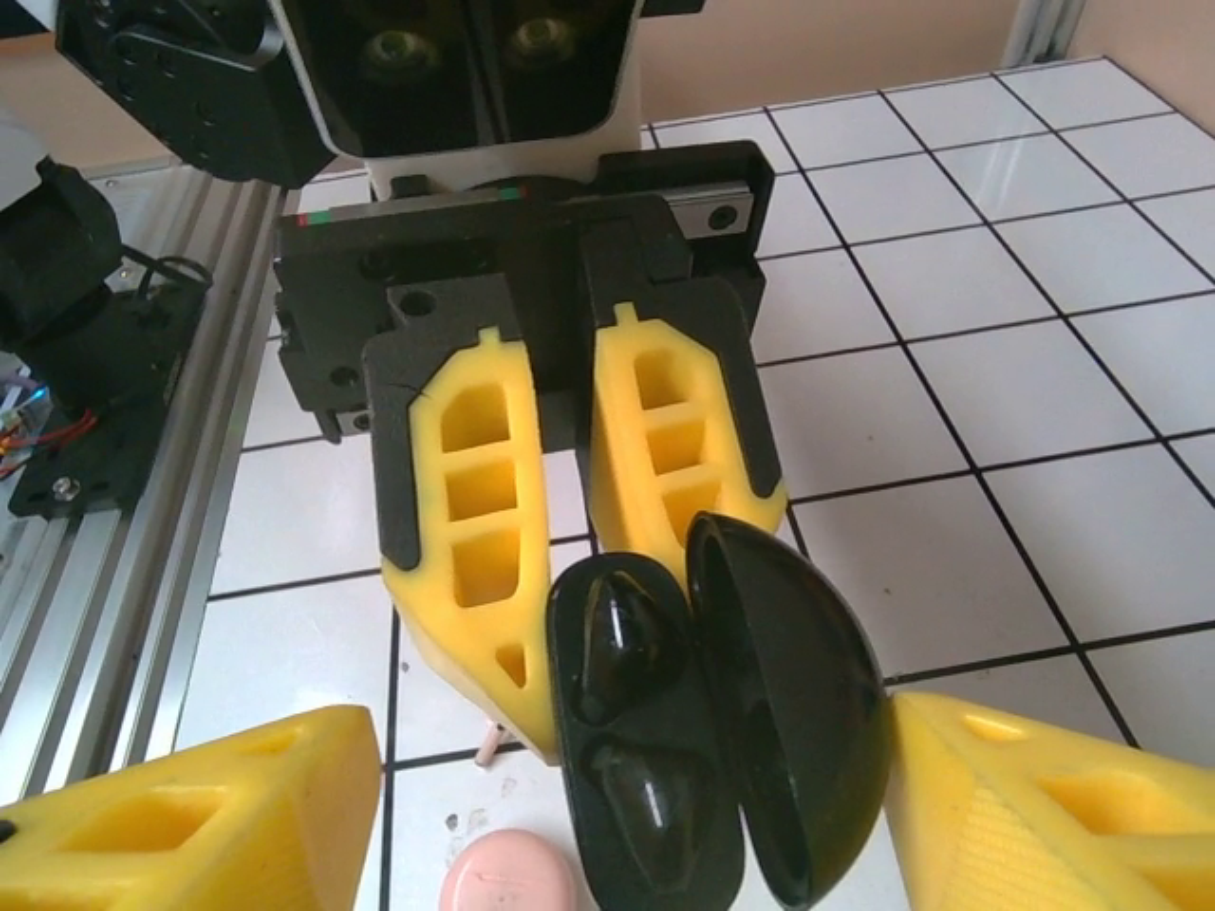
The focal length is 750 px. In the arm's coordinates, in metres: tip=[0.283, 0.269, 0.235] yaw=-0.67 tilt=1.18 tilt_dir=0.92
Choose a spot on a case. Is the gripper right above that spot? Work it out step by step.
Case: pixel (636, 864)
Where the gripper would land: (623, 740)
Error right in the picture ≈ 0.001 m
Error up in the picture ≈ -0.014 m
Picture right, in the arm's axes = (cos(yaw), sin(yaw)) = (cos(-0.67), sin(-0.67)) = (0.784, -0.621)
Picture up, in the arm's axes = (-sin(yaw), cos(yaw)) = (0.621, 0.784)
Move = error right × picture right + error up × picture up = 0.001 × (0.784, -0.621) + (-0.014) × (0.621, 0.784) = (-0.008, -0.012) m
Goal = tip + move = (0.283, 0.269) + (-0.008, -0.012) = (0.275, 0.257) m
Distance to move = √((-0.008)² + (-0.012)²) = 0.014 m
Lined up (within 0.02 m)? 0.014 < 0.02, so yes
